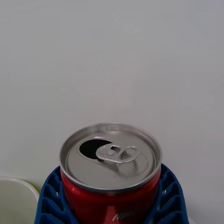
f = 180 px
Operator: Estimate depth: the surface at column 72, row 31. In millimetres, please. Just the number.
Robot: 187
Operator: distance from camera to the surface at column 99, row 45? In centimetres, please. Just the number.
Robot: 18.6
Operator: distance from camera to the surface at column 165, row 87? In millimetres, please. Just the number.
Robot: 188
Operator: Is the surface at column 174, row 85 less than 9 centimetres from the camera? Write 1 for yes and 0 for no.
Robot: 0
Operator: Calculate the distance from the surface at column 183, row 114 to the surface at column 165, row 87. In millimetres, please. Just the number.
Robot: 36
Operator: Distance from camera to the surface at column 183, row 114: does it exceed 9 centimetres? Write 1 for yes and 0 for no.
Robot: 1
